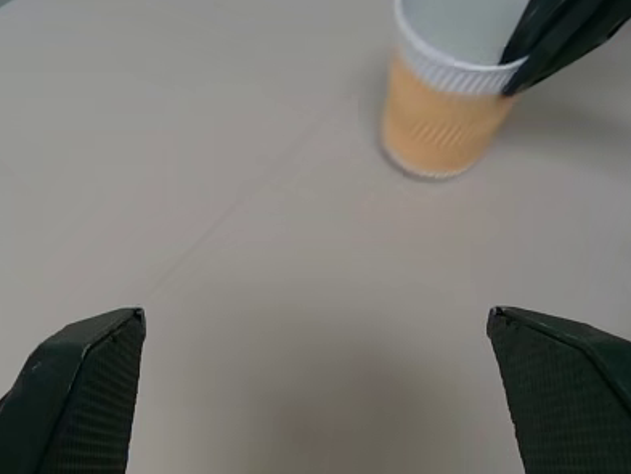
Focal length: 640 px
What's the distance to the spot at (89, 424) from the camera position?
It's 7.0cm away.

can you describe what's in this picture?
a pale orange and white cup sits on a plain light grey surface with a black gripper finger at its rim, and two dark gripper fingers show at the bottom corners.

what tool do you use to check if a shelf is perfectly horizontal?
a spirit level

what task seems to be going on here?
gripping a cup by its rim

